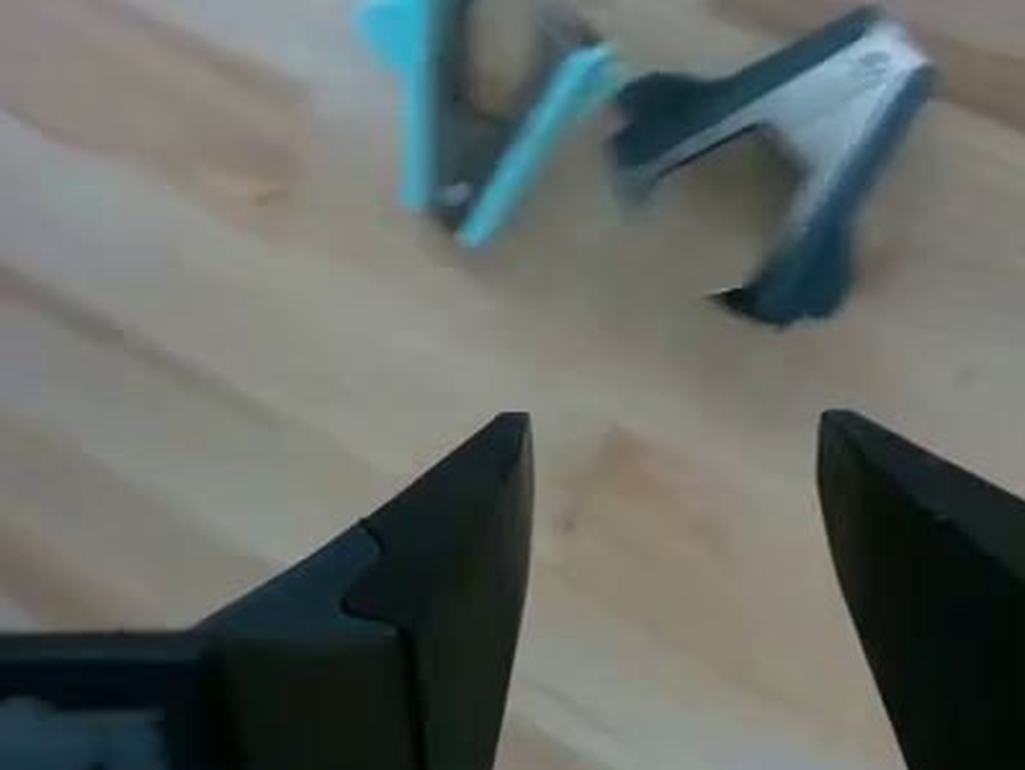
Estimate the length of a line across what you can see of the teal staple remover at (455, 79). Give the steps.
Actual size: about 4.9 cm
Edges: (362, 3), (549, 157)
Apparent size = sqrt((549 - 362)^2 + (157 - 3)^2) = 242 px
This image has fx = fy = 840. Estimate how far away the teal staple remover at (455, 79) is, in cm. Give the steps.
Distance = focal length * actual size / apparent size = 840 * 4.9 / 242 = 17.0 cm
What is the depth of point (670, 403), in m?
0.185
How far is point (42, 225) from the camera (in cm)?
23.8
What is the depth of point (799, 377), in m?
0.174
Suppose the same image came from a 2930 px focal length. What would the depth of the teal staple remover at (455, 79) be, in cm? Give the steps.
Distance = focal length * actual size / apparent size = 2930 * 4.9 / 242 = 59.3 cm
